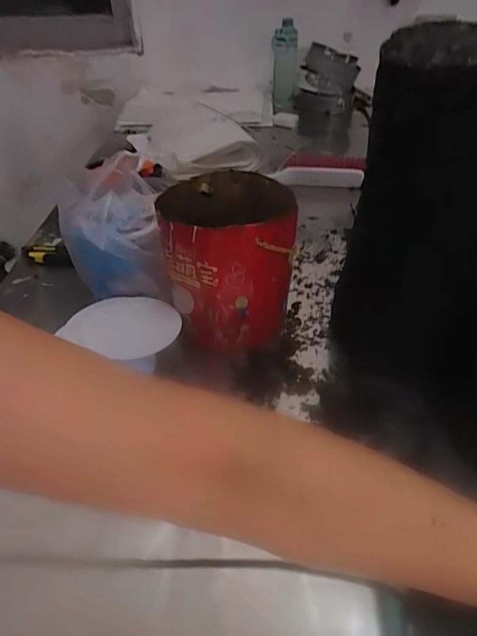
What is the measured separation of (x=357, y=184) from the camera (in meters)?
0.941

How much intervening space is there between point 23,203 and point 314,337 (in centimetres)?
131.8

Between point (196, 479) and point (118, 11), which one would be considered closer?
point (196, 479)

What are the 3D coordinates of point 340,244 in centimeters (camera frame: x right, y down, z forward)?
(17.5, -12.6, 77.3)

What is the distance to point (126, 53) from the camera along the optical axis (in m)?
1.326

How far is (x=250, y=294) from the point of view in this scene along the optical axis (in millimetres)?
541

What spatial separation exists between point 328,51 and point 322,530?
1.373 m

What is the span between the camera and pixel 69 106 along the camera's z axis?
1445 mm

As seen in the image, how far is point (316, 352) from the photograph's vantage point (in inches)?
23.41

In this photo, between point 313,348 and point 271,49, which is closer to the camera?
point 313,348

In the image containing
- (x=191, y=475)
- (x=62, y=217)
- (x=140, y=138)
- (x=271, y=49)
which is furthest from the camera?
(x=271, y=49)

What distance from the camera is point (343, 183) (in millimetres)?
940

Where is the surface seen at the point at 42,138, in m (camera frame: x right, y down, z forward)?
(-0.635, -0.582, 1.456)

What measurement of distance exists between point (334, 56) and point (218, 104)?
0.358 m

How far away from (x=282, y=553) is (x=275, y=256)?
1.146ft

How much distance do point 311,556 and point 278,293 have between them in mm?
376

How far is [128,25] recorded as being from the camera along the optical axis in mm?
1332

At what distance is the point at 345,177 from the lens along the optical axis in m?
0.930

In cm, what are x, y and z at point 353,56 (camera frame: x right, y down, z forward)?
(31.9, -72.9, 125.2)

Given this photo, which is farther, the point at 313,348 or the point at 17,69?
the point at 17,69

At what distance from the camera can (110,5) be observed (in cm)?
133.4

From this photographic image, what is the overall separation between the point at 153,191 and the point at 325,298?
0.295 meters

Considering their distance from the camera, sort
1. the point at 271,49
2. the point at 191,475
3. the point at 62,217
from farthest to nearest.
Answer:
the point at 271,49 > the point at 62,217 > the point at 191,475
